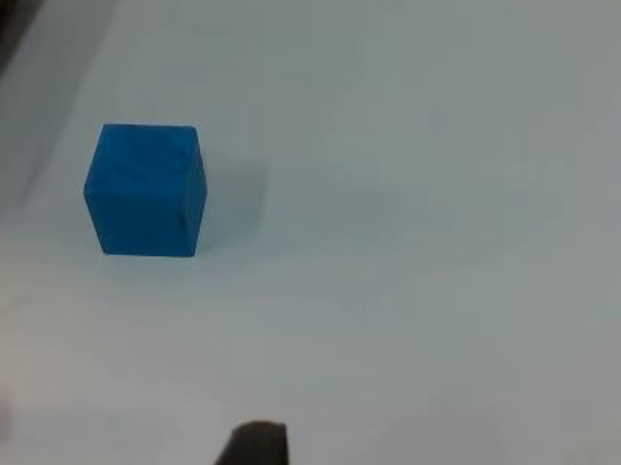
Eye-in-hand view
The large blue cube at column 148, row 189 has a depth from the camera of 18 inches.
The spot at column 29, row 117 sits 23 inches from the camera.
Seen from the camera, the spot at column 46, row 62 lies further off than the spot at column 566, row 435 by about 7 inches.
